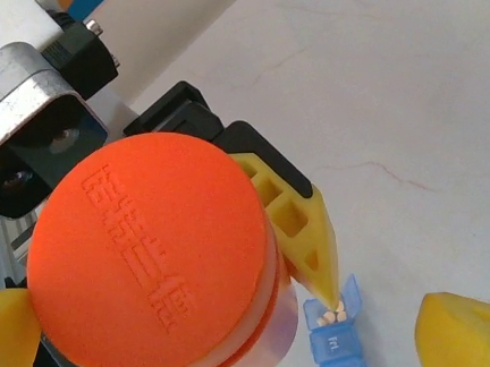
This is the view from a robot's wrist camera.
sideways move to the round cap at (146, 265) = 15 millimetres left
